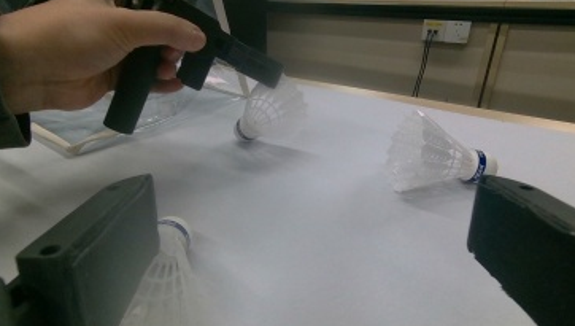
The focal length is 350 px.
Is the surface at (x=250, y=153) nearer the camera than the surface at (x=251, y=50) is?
No.
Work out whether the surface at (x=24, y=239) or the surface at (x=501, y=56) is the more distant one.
The surface at (x=501, y=56).
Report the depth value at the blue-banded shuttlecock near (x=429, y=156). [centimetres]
Roughly 24.9 centimetres.
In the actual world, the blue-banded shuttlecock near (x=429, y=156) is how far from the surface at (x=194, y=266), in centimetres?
Roughly 17.6 centimetres.
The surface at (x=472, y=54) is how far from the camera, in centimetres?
Roughly 133.4 centimetres.
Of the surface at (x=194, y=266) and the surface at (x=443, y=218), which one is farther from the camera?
The surface at (x=443, y=218).
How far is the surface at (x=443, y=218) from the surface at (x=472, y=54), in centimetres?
Roughly 132.9 centimetres.
